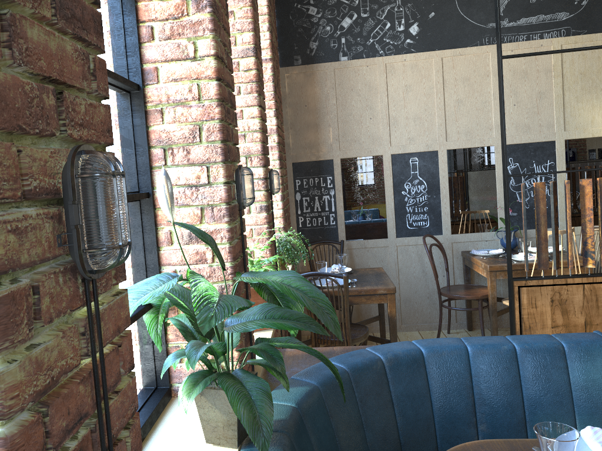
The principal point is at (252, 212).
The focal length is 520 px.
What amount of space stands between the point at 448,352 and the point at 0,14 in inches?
75.6

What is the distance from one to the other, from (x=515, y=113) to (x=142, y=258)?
4056 mm

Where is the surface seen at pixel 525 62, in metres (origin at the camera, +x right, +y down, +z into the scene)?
(2.38, -1.30, 4.51)

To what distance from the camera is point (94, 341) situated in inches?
24.2

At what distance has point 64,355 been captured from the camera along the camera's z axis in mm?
560

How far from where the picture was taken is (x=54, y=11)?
1.95ft

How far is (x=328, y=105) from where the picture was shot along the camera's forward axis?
475 cm

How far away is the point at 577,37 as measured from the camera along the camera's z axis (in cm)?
443

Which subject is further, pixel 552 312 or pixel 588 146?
pixel 588 146

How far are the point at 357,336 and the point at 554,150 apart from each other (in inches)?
104

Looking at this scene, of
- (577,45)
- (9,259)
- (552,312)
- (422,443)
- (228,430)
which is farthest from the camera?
(577,45)

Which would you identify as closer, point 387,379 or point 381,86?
point 387,379

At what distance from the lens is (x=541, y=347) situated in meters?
1.93

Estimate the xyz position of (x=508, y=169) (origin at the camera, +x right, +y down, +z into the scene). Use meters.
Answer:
(2.28, -0.38, 4.59)

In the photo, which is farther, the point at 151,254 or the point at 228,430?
the point at 151,254

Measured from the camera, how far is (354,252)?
189 inches

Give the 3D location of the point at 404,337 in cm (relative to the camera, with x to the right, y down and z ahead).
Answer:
(137, 112, 465)

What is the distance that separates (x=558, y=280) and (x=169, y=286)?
102 inches

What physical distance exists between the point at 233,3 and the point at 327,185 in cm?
233

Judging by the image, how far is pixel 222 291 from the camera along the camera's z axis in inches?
65.7

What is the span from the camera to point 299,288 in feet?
4.10

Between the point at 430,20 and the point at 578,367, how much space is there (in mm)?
3554

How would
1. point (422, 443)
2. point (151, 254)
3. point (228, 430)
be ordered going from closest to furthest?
point (228, 430) → point (151, 254) → point (422, 443)
